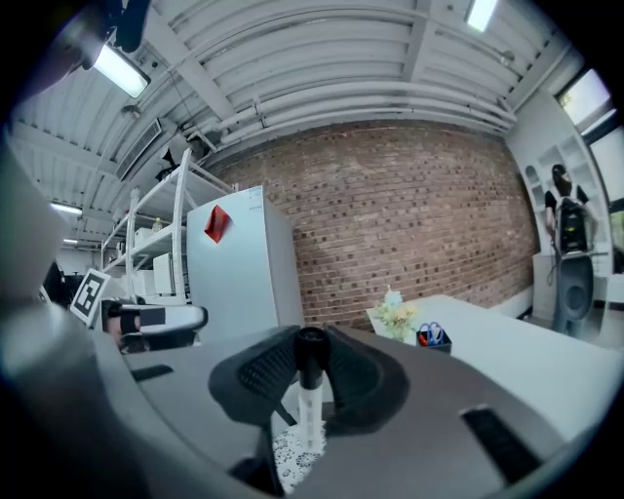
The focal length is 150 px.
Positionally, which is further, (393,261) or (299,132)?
(299,132)

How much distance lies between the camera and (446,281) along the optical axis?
3.315ft

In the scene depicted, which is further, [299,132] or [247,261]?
[299,132]

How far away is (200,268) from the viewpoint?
2.177 ft

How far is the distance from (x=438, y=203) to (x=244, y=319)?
1.69 metres

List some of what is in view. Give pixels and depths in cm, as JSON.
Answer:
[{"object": "pen holder", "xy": [433, 337], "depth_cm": 31.2}]

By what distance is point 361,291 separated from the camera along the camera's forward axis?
3.700 feet

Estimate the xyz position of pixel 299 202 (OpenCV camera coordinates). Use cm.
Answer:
(-11.6, -43.2, 125.9)

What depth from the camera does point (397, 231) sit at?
1.11 meters

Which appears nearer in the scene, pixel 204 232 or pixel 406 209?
pixel 204 232

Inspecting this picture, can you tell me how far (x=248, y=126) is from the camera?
1122 mm

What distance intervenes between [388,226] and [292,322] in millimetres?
1016

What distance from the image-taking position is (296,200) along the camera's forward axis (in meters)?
1.26

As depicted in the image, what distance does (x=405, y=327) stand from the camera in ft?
1.70

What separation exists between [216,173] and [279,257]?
152.2cm

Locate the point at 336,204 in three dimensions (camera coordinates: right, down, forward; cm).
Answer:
(20.2, -39.8, 120.6)

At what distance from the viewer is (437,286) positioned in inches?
40.27

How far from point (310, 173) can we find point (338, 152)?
0.35m
